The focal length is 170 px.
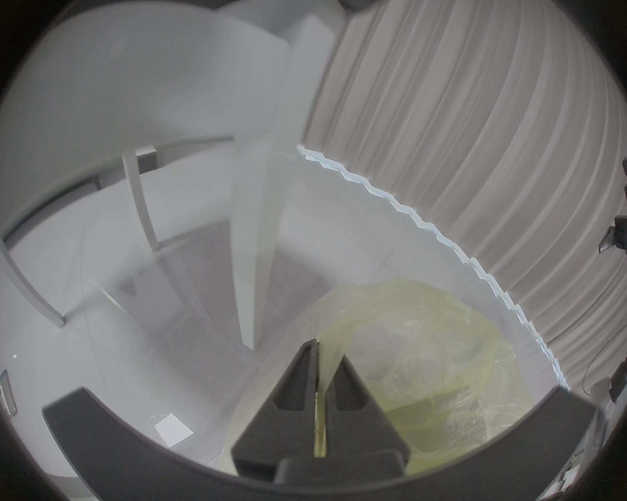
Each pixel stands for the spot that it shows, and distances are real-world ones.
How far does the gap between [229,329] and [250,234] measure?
294 mm

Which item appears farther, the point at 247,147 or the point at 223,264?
the point at 223,264

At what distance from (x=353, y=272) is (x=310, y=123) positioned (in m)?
1.278

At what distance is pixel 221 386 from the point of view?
0.768 feet

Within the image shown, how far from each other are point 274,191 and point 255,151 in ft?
0.089

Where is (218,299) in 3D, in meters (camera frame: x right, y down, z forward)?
(-0.211, 0.108, 0.347)

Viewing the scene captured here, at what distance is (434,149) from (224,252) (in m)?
1.207

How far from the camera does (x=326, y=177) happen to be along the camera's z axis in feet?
3.556

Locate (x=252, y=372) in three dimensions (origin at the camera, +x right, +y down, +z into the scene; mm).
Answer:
(-113, 226, 270)

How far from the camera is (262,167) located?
7.9cm

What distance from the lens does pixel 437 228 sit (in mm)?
1021

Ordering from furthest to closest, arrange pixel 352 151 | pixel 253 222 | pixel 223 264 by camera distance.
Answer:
pixel 352 151, pixel 223 264, pixel 253 222

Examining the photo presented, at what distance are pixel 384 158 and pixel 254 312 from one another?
4.034 feet

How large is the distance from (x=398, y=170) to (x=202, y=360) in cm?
134.5

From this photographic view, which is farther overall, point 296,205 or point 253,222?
point 296,205

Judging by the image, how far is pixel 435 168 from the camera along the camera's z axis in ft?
2.953

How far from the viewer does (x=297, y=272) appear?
0.471 m

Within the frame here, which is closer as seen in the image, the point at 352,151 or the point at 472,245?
the point at 472,245

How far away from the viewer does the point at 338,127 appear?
1116mm

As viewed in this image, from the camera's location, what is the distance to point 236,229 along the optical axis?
0.111 meters

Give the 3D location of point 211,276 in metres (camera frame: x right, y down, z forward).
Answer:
(-0.246, 0.062, 0.378)

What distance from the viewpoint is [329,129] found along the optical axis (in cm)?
119.2

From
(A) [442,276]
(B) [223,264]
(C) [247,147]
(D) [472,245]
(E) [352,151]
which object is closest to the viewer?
(C) [247,147]
